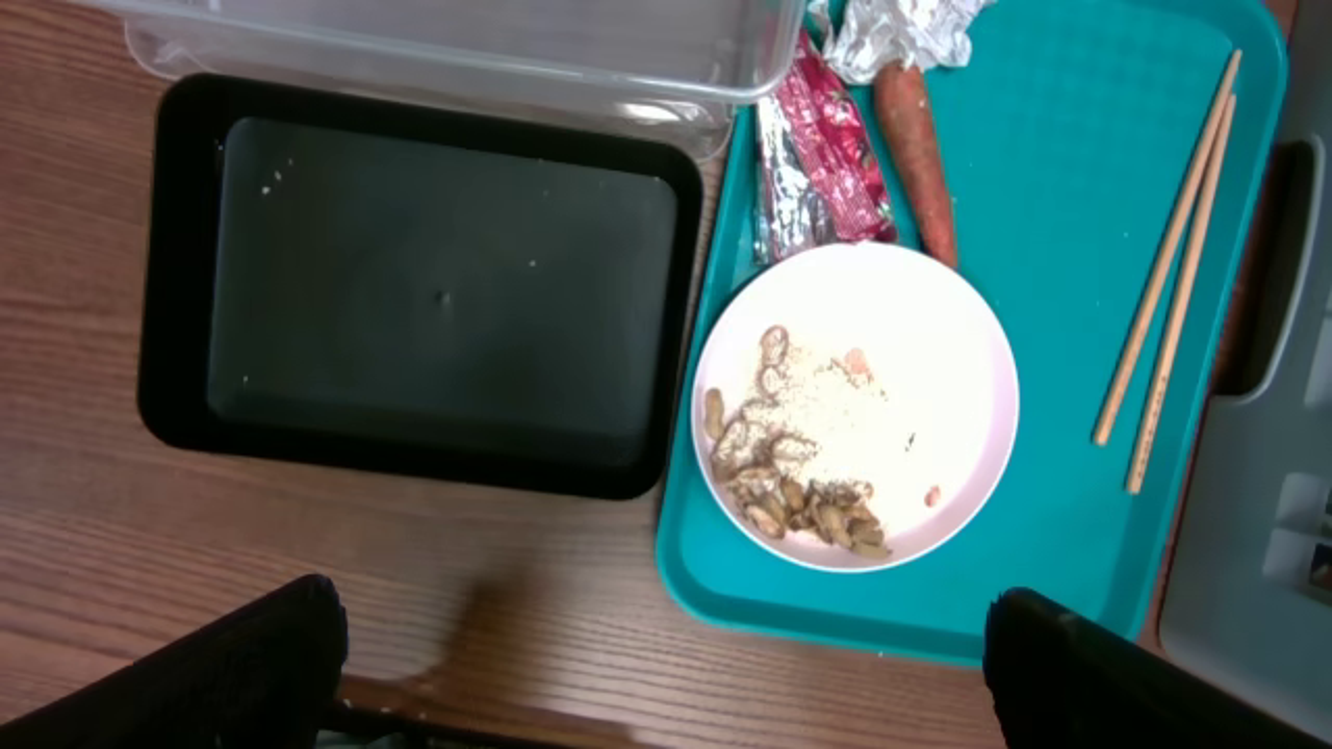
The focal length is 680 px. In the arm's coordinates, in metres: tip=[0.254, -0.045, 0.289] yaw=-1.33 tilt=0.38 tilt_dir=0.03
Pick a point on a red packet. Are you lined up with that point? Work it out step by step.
Red packet: at (802, 144)
Where the gripper would land: (624, 392)
Error right in the image ~ 0.093 m
Error up in the image ~ 0.135 m
Image right, in the arm's axes = (cos(yaw), sin(yaw)) = (cos(-1.33), sin(-1.33)) = (0.238, -0.971)
Image up, in the arm's axes = (-sin(yaw), cos(yaw)) = (0.971, 0.238)
Move = error right * image right + error up * image up = 0.093 * (0.238, -0.971) + 0.135 * (0.971, 0.238) = (0.153, -0.058) m
Target = tip + move = (0.254, -0.045) + (0.153, -0.058) = (0.407, -0.103) m
Length of the move = sqrt(0.153**2 + (-0.058)**2) = 0.164 m
Lined up (within 0.02 m)? 0.164 >= 0.02, so no
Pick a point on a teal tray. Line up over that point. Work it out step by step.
Teal tray: at (1083, 562)
Where the gripper would land: (624, 392)
Error right in the image ~ 0.285 m
Error up in the image ~ -0.107 m
Image right, in the arm's axes = (cos(yaw), sin(yaw)) = (cos(-1.33), sin(-1.33)) = (0.238, -0.971)
Image up, in the arm's axes = (-sin(yaw), cos(yaw)) = (0.971, 0.238)
Move = error right * image right + error up * image up = 0.285 * (0.238, -0.971) + (-0.107) * (0.971, 0.238) = (-0.036, -0.302) m
Target = tip + move = (0.254, -0.045) + (-0.036, -0.302) = (0.218, -0.347) m
Length of the move = sqrt((-0.036)**2 + (-0.302)**2) = 0.304 m
Lined up before the move (within 0.02 m)? 0.304 >= 0.02, so no
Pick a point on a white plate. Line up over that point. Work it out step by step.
White plate: at (854, 406)
Where the gripper would land: (624, 392)
Error right in the image ~ 0.131 m
Error up in the image ~ -0.007 m
Image right, in the arm's axes = (cos(yaw), sin(yaw)) = (cos(-1.33), sin(-1.33)) = (0.238, -0.971)
Image up, in the arm's axes = (-sin(yaw), cos(yaw)) = (0.971, 0.238)
Move = error right * image right + error up * image up = 0.131 * (0.238, -0.971) + (-0.007) * (0.971, 0.238) = (0.024, -0.129) m
Target = tip + move = (0.254, -0.045) + (0.024, -0.129) = (0.278, -0.174) m
Length of the move = sqrt(0.024**2 + (-0.129)**2) = 0.131 m
Lined up before the move (within 0.02 m)? 0.131 >= 0.02, so no
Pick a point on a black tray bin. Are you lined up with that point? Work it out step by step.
Black tray bin: at (436, 292)
Where the gripper would land: (624, 392)
Error right in the image ~ -0.105 m
Error up in the image ~ 0.057 m
Image right, in the arm's axes = (cos(yaw), sin(yaw)) = (cos(-1.33), sin(-1.33)) = (0.238, -0.971)
Image up, in the arm's axes = (-sin(yaw), cos(yaw)) = (0.971, 0.238)
Move = error right * image right + error up * image up = -0.105 * (0.238, -0.971) + 0.057 * (0.971, 0.238) = (0.030, 0.116) m
Target = tip + move = (0.254, -0.045) + (0.030, 0.116) = (0.284, 0.071) m
Length of the move = sqrt(0.030**2 + 0.116**2) = 0.120 m
Lined up (within 0.02 m)? 0.120 >= 0.02, so no
